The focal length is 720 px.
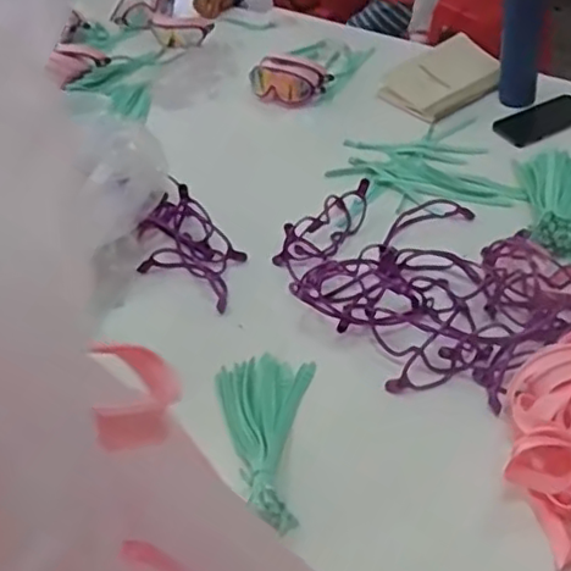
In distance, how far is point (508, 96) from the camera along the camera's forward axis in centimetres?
121.9

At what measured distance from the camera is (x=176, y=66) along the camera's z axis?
4.838 feet

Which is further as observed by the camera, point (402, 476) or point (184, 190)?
point (184, 190)

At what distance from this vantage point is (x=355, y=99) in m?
1.32

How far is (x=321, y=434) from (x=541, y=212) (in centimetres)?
41.8

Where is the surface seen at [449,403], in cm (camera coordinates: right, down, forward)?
(18.6, 13.3, 80.7)

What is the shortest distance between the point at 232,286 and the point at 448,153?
1.419 feet

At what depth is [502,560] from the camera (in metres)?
0.68

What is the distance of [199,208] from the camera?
3.577ft

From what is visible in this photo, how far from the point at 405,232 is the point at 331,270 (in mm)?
148

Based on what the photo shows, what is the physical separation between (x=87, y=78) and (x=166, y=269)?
2.007ft

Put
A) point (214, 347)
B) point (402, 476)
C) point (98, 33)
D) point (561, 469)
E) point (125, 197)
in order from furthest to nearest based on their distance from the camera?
point (98, 33) → point (125, 197) → point (214, 347) → point (402, 476) → point (561, 469)

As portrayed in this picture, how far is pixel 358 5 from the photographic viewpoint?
172.2cm

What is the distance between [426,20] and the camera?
2.50m

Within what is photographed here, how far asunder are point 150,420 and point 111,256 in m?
0.71

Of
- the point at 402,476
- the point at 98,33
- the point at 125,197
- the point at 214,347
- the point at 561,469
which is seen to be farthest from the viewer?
the point at 98,33

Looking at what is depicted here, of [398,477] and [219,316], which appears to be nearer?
[398,477]

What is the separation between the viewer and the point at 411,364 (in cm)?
82.2

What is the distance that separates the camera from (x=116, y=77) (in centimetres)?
148.5

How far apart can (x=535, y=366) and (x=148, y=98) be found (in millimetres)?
941

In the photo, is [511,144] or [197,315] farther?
[511,144]

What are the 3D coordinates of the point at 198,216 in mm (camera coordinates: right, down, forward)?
(-128, -102, 1085)

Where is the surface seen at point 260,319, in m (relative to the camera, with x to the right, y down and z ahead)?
(-0.031, 0.043, 0.940)
